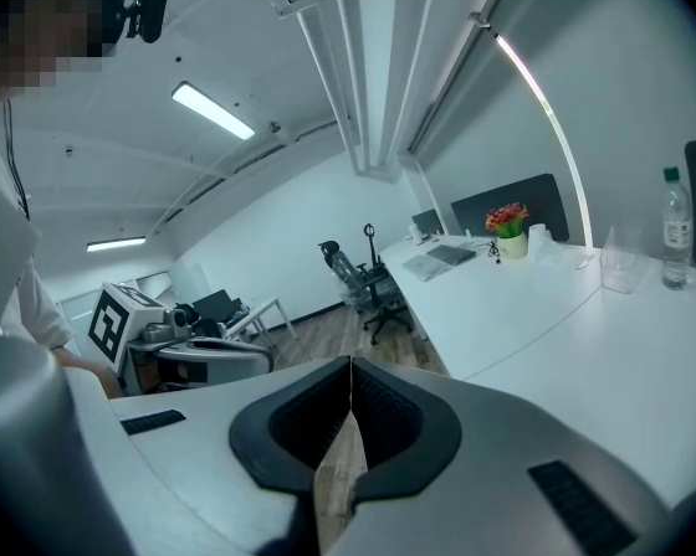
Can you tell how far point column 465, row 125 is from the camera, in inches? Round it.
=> 36 inches
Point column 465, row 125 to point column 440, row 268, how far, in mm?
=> 1050 millimeters
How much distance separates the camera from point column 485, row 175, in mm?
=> 1013 millimeters
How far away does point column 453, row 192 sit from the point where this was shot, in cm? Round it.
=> 158 centimeters
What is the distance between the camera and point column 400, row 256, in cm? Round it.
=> 156 centimeters
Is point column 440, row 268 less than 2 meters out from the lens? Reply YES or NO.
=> YES
